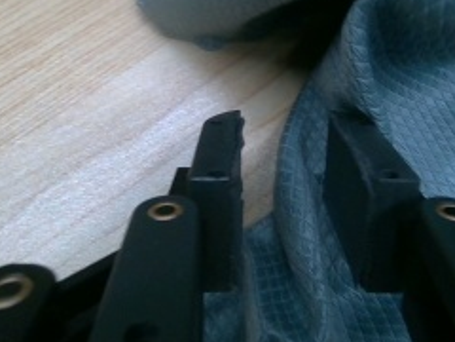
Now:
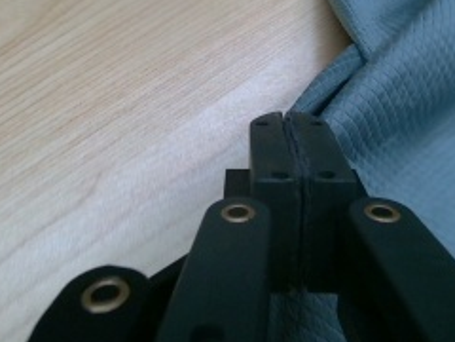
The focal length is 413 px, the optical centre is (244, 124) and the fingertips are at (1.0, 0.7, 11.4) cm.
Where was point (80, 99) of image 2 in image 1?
out of view
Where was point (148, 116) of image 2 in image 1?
[63, 72]
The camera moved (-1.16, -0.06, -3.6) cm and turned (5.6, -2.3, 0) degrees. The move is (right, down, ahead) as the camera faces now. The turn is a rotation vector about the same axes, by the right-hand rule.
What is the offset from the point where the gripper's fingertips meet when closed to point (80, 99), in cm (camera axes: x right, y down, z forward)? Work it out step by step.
Match in image 1: out of view, so can't triangulate
Depth ≈ 16.6 cm
Right of the camera = (x - centre x) × depth / focal length = (80 - 244) × 16.6 / 413 = -6.6 cm
Down from the camera = (y - centre y) × depth / focal length = (99 - 124) × 16.6 / 413 = -1.0 cm
From the fingertips = (right, down, depth) - fingertips = (-6.6, -1.0, 16.6) - (1.0, 0.7, 11.4) = (-7.6, -1.7, 5.2) cm
Between the fingers? no
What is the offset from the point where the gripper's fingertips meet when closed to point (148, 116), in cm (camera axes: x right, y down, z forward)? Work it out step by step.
Match in image 1: (63, 72)
Lens distortion: small
Without the rotation = (63, 72) rotated by (-5.6, 2.3, 0) degrees = (84, 113)
Parallax in x = 84 - 148 = -64 px
Pixels from centre = 84 - 244 = -160 px
Depth = (focal length × move right - pixels from centre × move ahead) / parallax = (413 × (-1.16) - (-160) × (-3.6)) / (-64) = (-479.08 - 576) / (-64) = -1055.08 / (-64) = 16.5 cm
Right of the camera = (x - centre x) × depth / focal length = (148 - 244) × 16.5 / 413 = -3.8 cm
Down from the camera = (y - centre y) × depth / focal length = (116 - 124) × 16.5 / 413 = -0.3 cm
From the fingertips = (right, down, depth) - fingertips = (-3.8, -0.3, 16.5) - (1.0, 0.7, 11.4) = (-4.8, -1.0, 5.1) cm
Between the fingers? no
